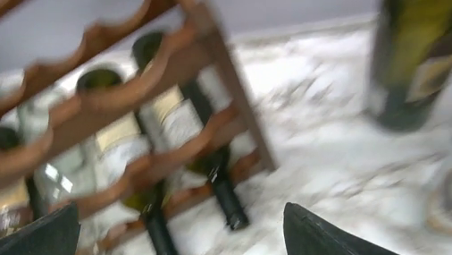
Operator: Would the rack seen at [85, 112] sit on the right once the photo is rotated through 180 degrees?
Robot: Yes.
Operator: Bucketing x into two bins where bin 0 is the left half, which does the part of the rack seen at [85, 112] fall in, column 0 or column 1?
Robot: Column 0.
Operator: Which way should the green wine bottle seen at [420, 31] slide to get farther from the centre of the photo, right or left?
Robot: Right.
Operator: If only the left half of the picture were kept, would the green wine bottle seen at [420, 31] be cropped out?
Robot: Yes.
